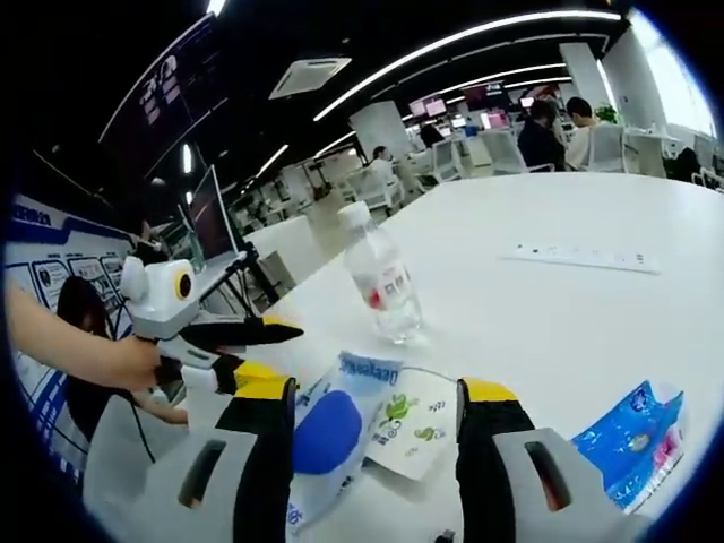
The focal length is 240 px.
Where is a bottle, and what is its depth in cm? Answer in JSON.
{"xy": [373, 260], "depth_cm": 23.7}
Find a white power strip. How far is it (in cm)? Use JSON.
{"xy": [539, 253], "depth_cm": 32.0}
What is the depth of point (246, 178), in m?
4.456
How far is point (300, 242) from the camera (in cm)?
199.5
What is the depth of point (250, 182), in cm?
453.8
